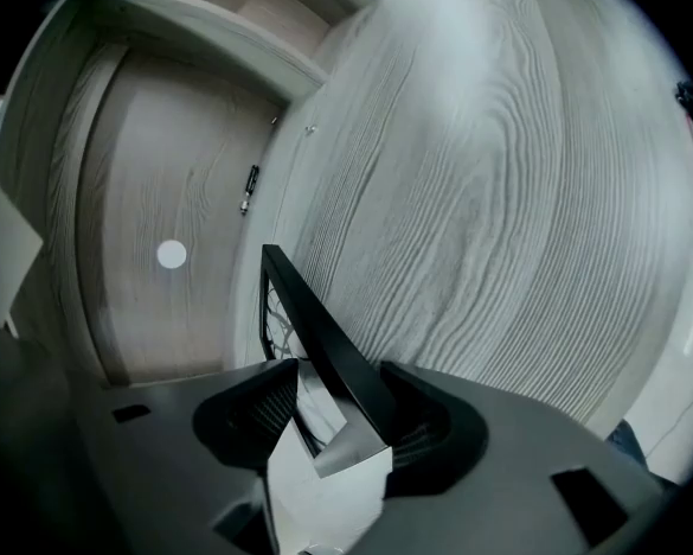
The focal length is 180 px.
<question>Could you check which is nearer to the camera, the spot at (x=239, y=223) or the spot at (x=307, y=189)?
A: the spot at (x=239, y=223) B: the spot at (x=307, y=189)</question>
<answer>B</answer>
<question>Nearer to camera: the spot at (x=423, y=171), or the spot at (x=237, y=267)?
A: the spot at (x=237, y=267) B: the spot at (x=423, y=171)</question>
<answer>B</answer>
<question>the depth at the spot at (x=216, y=259)?
A: 3.9 cm B: 14.8 cm C: 7.6 cm D: 28.7 cm</question>
<answer>D</answer>
<question>If you measured from the camera, would the spot at (x=211, y=314) or the spot at (x=403, y=204) be closer?
A: the spot at (x=211, y=314) B: the spot at (x=403, y=204)</question>
<answer>B</answer>
